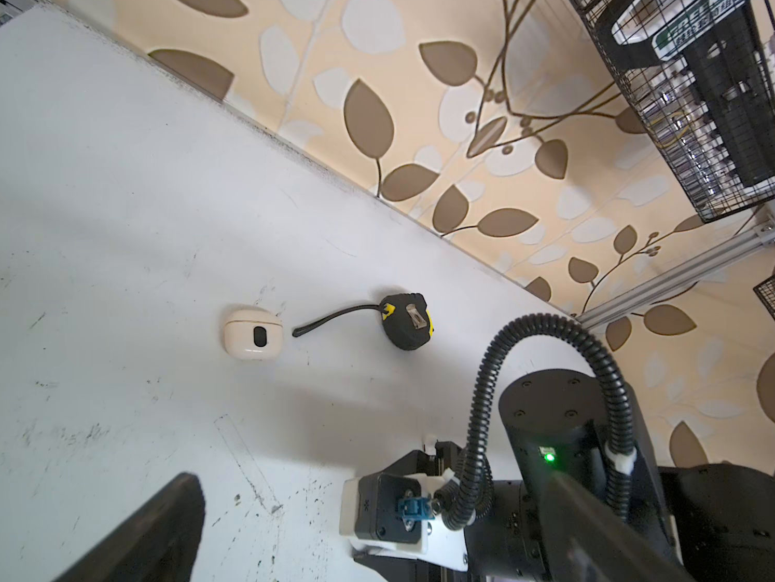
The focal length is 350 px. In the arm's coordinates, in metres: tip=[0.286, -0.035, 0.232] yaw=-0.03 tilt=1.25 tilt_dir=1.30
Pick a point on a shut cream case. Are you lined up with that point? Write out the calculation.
Shut cream case: pixel (251, 335)
Where the gripper would land if lowered vertically: (175, 568)
Offset right in the picture ≈ 0.003 m
Offset up in the picture ≈ 0.158 m
Picture right, in the arm's axes = (cos(yaw), sin(yaw)) = (cos(-0.03), sin(-0.03)) = (1.000, -0.030)
Picture up, in the arm's axes = (-sin(yaw), cos(yaw)) = (0.030, 1.000)
Move = offset right * picture right + offset up * picture up = 0.003 * (1.000, -0.030) + 0.158 * (0.030, 1.000) = (0.008, 0.158) m
New position = tip + move = (0.286, -0.035) + (0.008, 0.158) = (0.294, 0.123) m
Length of the move = sqrt(0.008^2 + 0.158^2) = 0.158 m
Lined up (within 0.02 m)? 0.158 >= 0.02, so no
